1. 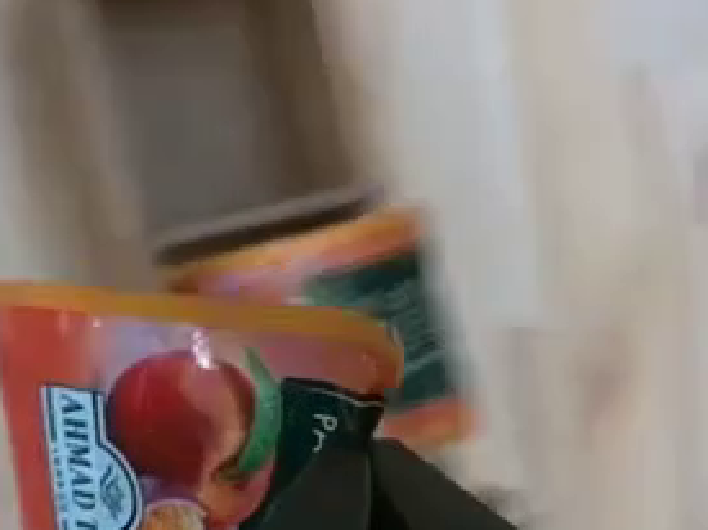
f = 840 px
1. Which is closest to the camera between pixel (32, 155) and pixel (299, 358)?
Pixel (299, 358).
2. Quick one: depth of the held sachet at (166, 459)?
Approx. 121 millimetres.
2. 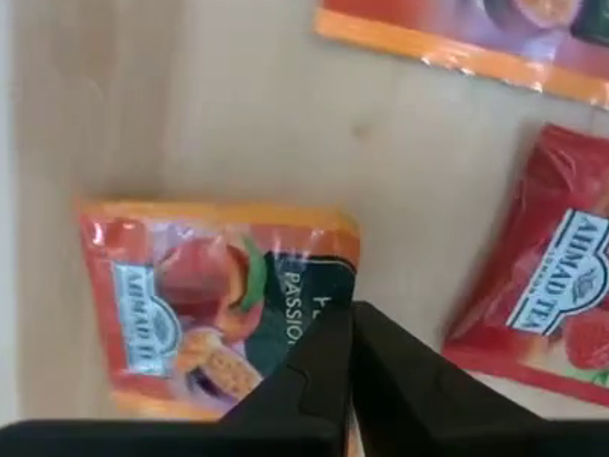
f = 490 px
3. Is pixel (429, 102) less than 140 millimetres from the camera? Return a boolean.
True
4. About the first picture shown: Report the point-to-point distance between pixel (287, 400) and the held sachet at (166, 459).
Approx. 21 millimetres.
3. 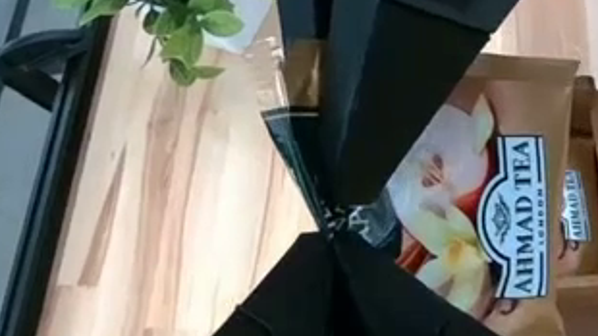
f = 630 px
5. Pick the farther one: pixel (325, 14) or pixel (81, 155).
Pixel (81, 155).
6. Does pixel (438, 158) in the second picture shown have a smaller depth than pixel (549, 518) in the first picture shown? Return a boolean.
True
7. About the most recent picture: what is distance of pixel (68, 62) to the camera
Approx. 502 millimetres.
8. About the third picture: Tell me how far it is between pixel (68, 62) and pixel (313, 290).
Approx. 472 millimetres.
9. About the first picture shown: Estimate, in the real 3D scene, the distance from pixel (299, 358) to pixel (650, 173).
Approx. 248 millimetres.
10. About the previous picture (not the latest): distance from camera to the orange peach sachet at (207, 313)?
Approx. 118 millimetres.
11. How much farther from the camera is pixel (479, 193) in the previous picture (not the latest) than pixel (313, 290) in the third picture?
33 millimetres.
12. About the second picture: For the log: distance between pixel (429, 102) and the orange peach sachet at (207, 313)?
Approx. 71 millimetres.
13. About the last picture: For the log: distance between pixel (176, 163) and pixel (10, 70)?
Approx. 195 millimetres.
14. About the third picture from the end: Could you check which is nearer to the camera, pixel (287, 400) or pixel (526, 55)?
Pixel (287, 400).
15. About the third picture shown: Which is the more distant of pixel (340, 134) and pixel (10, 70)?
Pixel (10, 70).
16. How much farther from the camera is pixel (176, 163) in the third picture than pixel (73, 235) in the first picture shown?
188 millimetres.
